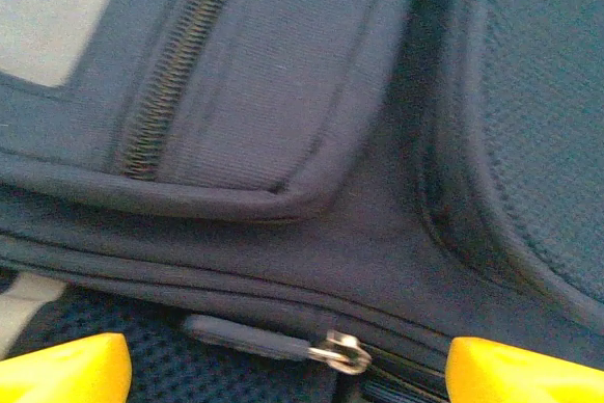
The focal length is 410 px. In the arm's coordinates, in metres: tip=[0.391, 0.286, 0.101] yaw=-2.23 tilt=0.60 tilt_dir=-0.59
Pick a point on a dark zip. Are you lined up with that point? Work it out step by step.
Dark zip: pixel (186, 41)
Going straight down, the gripper lands at: (289, 351)
Gap right in the picture ~ -0.023 m
Gap up in the picture ~ 0.071 m
Picture right, in the arm's axes = (cos(yaw), sin(yaw)) = (cos(-2.23), sin(-2.23)) = (-0.612, -0.790)
Picture up, in the arm's axes = (-sin(yaw), cos(yaw)) = (0.790, -0.612)
Move = gap right * picture right + gap up * picture up = -0.023 * (-0.612, -0.790) + 0.071 * (0.790, -0.612) = (0.070, -0.025) m
New position = tip + move = (0.391, 0.286) + (0.070, -0.025) = (0.461, 0.261) m
Length of the move = sqrt(0.070**2 + (-0.025)**2) = 0.074 m
Lined up (within 0.02 m)? 0.074 >= 0.02, so no
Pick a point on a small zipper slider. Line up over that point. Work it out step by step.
Small zipper slider: pixel (340, 351)
Going straight down, the gripper lands at: (289, 351)
Gap right in the picture ~ 0.013 m
Gap up in the picture ~ -0.002 m
Picture right, in the arm's axes = (cos(yaw), sin(yaw)) = (cos(-2.23), sin(-2.23)) = (-0.612, -0.790)
Picture up, in the arm's axes = (-sin(yaw), cos(yaw)) = (0.790, -0.612)
Move = gap right * picture right + gap up * picture up = 0.013 * (-0.612, -0.790) + (-0.002) * (0.790, -0.612) = (-0.010, -0.009) m
New position = tip + move = (0.391, 0.286) + (-0.010, -0.009) = (0.381, 0.277) m
Length of the move = sqrt((-0.010)**2 + (-0.009)**2) = 0.013 m
Already lined up (within 0.02 m)? 0.013 < 0.02, so yes
